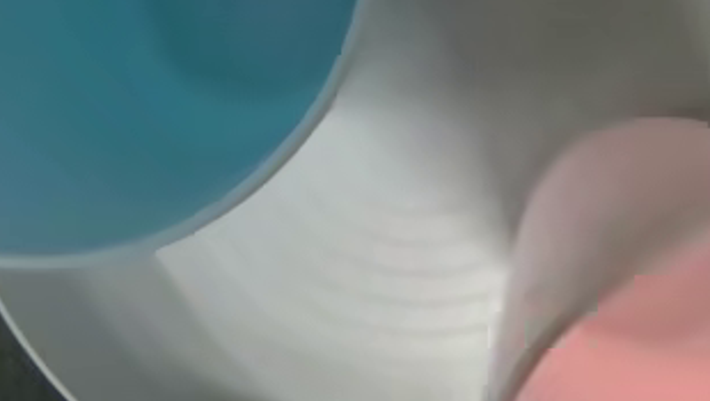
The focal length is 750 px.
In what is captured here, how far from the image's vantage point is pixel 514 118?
0.540 ft

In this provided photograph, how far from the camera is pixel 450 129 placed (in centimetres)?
16.7

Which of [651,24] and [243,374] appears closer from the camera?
[651,24]

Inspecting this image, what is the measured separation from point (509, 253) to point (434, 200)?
0.02 m

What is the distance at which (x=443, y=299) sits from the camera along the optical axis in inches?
6.83

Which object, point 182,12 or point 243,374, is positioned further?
point 243,374

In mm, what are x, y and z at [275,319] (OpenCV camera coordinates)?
(-17, 28, 179)

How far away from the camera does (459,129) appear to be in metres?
0.17

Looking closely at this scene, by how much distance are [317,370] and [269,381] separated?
0.01 meters

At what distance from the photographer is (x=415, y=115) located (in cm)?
16.7

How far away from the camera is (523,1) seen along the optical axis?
0.524ft

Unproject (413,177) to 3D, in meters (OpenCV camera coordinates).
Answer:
(0.014, -0.005, 0.170)

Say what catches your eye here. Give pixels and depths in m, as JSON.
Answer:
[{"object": "plate", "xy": [626, 37], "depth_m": 0.158}]

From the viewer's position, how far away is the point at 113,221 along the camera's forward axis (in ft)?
0.30

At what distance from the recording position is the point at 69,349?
16.8cm

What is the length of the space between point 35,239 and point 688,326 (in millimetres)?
112

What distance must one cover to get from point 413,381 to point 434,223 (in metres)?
0.04
